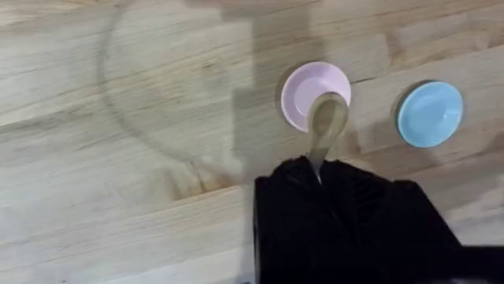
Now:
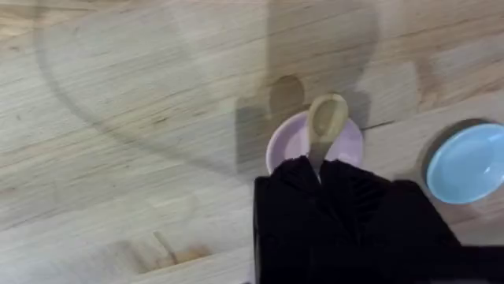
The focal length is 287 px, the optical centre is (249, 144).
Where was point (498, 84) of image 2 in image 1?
[444, 54]
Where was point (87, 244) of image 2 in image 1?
[136, 169]
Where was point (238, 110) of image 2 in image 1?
[263, 62]
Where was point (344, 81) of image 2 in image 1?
[337, 45]
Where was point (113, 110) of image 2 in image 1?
[174, 55]
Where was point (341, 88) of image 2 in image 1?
[334, 50]
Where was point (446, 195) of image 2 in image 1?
[414, 139]
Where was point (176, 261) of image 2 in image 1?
[203, 190]
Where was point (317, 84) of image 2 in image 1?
[318, 45]
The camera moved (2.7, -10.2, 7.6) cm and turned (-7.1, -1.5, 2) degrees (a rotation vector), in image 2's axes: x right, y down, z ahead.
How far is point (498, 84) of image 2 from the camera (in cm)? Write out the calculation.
In image 1: (444, 54)
Lens distortion: small
Corrected for the turn = (444, 54) rotated by (7.1, 1.5, -2) degrees = (461, 3)
Disparity in y = 3 - 84 = -81 px
Pixels from centre = 3 - 144 = -141 px
Depth = (focal length * move down - pixels from centre * move ahead) / disparity = (287 * (-10.2) - (-141) * 7.6) / (-81) = (-2927.4 - (-1071.6)) / (-81) = -1855.8 / (-81) = 22.9 cm
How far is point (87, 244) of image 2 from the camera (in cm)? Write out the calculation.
In image 1: (136, 169)
Lens distortion: small
Corrected for the turn = (136, 169) rotated by (7.1, 1.5, -2) degrees = (145, 137)
Disparity in y = 137 - 244 = -107 px
Pixels from centre = 137 - 144 = -7 px
Depth = (focal length * move down - pixels from centre * move ahead) / disparity = (287 * (-10.2) - (-7) * 7.6) / (-107) = (-2927.4 - (-53.2)) / (-107) = -2874.2 / (-107) = 26.9 cm
